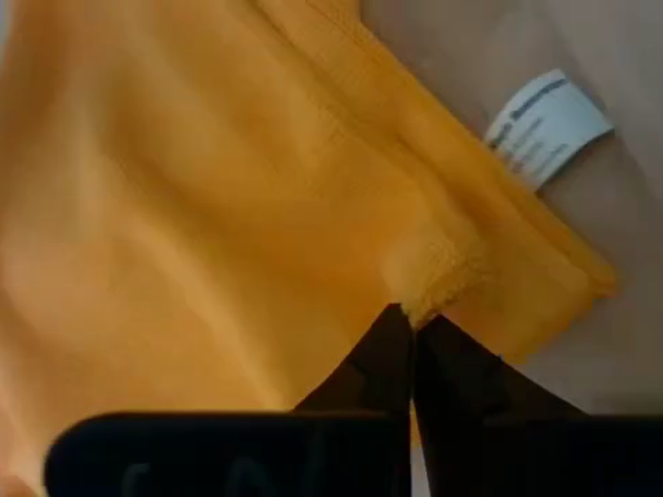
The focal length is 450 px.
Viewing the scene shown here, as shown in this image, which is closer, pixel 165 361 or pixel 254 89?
pixel 254 89

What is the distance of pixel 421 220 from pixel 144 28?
4.85 inches

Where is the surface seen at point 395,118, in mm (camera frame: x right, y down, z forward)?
(19, -37, 127)

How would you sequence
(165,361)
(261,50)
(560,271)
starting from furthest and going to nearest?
1. (165,361)
2. (261,50)
3. (560,271)

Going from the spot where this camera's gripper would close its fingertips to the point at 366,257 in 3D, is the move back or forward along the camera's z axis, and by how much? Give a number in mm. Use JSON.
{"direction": "forward", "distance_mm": 23}

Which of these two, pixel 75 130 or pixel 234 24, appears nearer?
pixel 234 24

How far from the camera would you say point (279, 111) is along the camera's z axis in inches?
5.54

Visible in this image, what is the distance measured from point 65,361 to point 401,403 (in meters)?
0.17

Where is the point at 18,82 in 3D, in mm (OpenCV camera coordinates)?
(-122, -66, 188)

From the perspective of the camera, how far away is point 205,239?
0.499 feet

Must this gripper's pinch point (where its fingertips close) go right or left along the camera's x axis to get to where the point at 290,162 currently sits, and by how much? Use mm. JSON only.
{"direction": "left", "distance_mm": 33}

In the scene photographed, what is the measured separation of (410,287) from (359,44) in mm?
73

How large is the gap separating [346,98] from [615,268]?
8.7 centimetres

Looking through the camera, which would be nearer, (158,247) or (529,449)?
(529,449)

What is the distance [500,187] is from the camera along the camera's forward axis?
0.372 ft

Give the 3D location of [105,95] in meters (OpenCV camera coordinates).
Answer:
(-0.082, -0.056, 0.173)

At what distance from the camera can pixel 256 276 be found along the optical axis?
145mm

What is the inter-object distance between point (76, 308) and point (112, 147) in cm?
6.5

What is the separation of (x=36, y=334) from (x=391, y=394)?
18.2cm

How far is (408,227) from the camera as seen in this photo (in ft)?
0.40

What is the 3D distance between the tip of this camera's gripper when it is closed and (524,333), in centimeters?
2.9

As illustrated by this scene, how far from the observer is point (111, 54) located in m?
0.17

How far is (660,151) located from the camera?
0.10 metres

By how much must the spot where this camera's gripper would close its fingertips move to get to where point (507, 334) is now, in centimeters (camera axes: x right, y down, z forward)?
(2.5, 0.3, 0.5)

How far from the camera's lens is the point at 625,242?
10.2 centimetres

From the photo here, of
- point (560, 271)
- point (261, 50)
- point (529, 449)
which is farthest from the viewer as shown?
point (261, 50)

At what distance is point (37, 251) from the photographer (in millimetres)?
190
